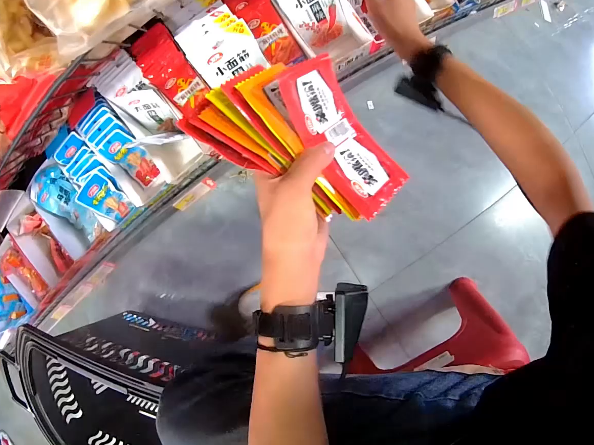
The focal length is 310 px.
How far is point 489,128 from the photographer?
0.951 ft

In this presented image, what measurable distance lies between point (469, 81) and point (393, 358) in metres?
0.66

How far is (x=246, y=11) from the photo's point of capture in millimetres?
438

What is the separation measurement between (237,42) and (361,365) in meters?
0.63

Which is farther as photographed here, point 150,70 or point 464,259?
point 464,259

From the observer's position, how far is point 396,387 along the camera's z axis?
0.32m

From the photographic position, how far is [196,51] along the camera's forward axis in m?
0.42

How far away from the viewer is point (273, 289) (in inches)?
9.60

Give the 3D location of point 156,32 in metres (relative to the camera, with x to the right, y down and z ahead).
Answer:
(-0.232, -0.315, 0.409)

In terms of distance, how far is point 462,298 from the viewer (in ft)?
2.02

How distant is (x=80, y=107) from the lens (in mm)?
425

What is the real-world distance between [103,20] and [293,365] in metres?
0.33

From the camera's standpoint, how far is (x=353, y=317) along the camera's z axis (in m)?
0.26

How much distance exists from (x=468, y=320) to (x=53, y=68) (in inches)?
29.09

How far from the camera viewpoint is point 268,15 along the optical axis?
1.476 ft

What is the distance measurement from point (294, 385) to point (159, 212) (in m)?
0.49

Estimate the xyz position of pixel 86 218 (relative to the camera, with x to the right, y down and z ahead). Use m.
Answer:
(-0.459, -0.010, 0.574)

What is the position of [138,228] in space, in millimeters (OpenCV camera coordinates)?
(-334, 12, 602)

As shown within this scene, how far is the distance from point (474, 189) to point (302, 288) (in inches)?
24.60
